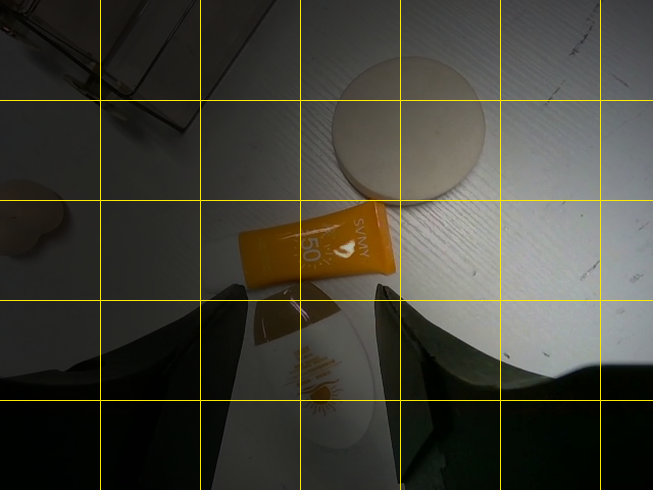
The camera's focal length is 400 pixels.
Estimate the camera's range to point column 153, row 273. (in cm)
The camera is 26.7 cm from point column 153, row 273.

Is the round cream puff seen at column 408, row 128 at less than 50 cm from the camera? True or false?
True.

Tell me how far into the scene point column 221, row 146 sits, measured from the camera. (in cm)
Estimated at 26.2 cm.

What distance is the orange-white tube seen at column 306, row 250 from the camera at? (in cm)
Looks like 23.5 cm.

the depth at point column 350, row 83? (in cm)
It's about 23.8 cm away.

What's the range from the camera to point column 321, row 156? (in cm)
Estimated at 25.3 cm.

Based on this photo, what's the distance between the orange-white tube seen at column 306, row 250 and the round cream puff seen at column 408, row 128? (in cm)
They're about 9.3 cm apart.

